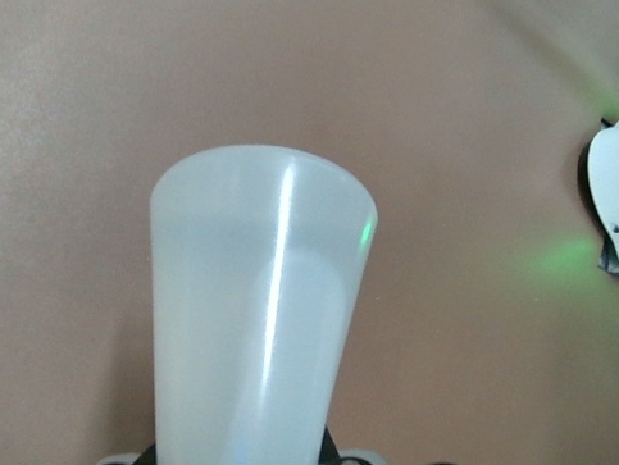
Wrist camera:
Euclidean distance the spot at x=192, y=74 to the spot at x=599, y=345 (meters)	0.437
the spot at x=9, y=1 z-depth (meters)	0.260
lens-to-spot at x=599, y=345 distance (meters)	0.478
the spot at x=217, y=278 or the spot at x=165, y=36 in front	spot at x=217, y=278
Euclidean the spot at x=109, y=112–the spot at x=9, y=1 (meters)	0.076
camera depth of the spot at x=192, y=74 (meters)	0.309
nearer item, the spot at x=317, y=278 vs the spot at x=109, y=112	spot at x=317, y=278
